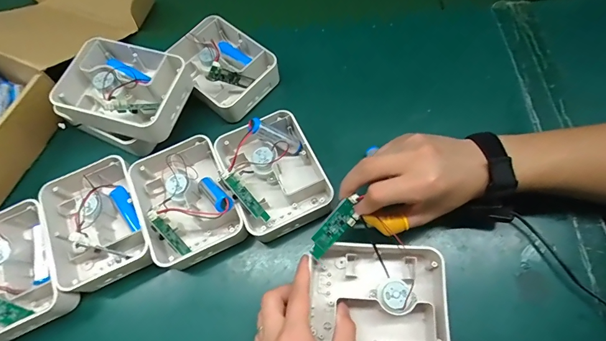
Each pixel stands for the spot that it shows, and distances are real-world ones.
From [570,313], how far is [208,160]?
0.413 m

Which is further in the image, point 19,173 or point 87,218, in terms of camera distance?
point 19,173

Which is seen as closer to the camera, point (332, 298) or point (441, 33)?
point (332, 298)

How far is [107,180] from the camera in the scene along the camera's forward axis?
0.413m

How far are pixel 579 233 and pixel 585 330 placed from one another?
0.095 metres

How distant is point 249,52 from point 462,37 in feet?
1.070

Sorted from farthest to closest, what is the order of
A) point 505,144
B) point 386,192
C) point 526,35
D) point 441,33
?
point 441,33 > point 526,35 > point 505,144 > point 386,192

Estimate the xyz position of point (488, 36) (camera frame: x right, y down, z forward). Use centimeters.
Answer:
(25.8, -18.7, 49.3)

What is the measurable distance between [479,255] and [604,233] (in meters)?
0.130

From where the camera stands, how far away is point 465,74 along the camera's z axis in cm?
60.5

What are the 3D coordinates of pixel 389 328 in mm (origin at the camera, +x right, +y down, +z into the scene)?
(85, 155, 348)

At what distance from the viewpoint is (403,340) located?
34.4cm

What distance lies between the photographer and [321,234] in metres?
0.330

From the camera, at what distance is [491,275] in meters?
0.377

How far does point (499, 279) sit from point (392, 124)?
1.792 feet

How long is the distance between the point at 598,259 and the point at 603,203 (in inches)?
2.27

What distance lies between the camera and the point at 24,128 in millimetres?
426

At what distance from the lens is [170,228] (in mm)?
375

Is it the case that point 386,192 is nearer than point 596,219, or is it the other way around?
point 386,192

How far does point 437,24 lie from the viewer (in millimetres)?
575

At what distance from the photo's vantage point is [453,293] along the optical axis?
374 mm

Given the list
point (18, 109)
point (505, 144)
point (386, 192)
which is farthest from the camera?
point (18, 109)

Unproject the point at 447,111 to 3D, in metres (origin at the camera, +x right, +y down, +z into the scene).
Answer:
(0.301, -0.124, 0.736)
